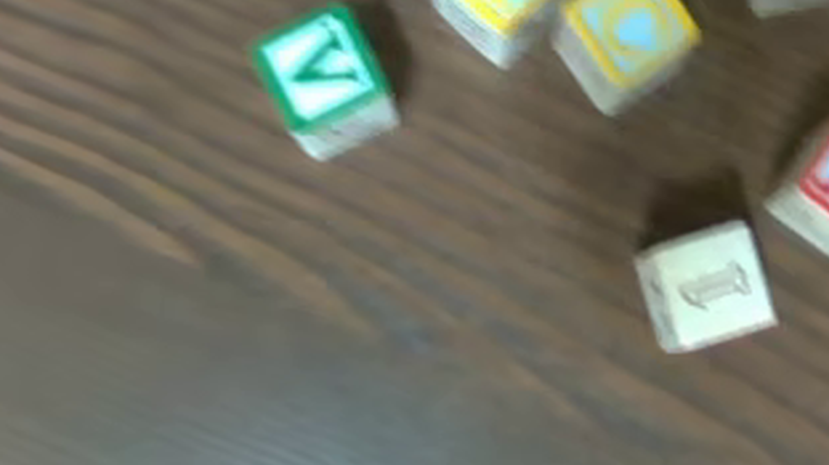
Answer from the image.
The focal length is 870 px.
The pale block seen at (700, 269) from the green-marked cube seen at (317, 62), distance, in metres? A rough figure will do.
0.12 metres
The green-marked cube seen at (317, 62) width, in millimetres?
30 millimetres
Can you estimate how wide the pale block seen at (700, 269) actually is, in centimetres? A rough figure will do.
3 centimetres
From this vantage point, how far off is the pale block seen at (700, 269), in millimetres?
249 millimetres
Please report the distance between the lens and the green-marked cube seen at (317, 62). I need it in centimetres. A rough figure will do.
25 centimetres
